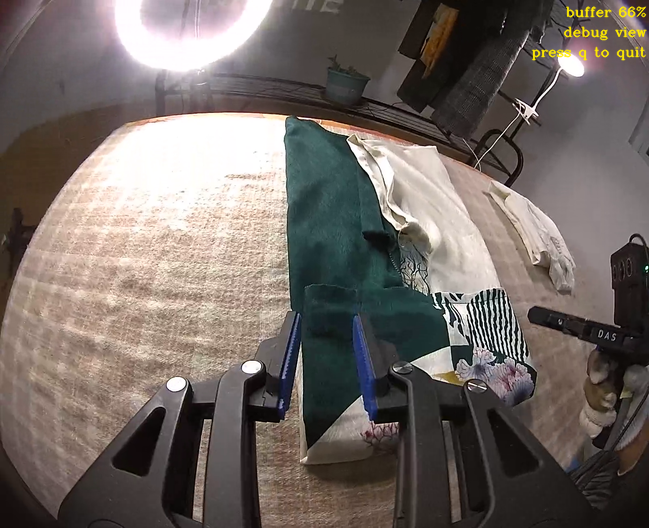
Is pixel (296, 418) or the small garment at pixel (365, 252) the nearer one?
pixel (296, 418)

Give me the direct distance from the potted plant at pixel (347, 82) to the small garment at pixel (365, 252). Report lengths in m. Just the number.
0.682

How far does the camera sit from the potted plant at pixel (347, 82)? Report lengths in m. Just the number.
0.642

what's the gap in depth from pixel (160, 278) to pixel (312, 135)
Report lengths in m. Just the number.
0.153

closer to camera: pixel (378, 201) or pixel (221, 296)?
pixel (221, 296)

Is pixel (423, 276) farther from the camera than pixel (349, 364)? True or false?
True.

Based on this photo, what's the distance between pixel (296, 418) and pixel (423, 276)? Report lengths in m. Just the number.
0.174

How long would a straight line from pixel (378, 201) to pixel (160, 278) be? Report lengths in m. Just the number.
0.231

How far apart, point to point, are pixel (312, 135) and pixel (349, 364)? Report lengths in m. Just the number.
0.300

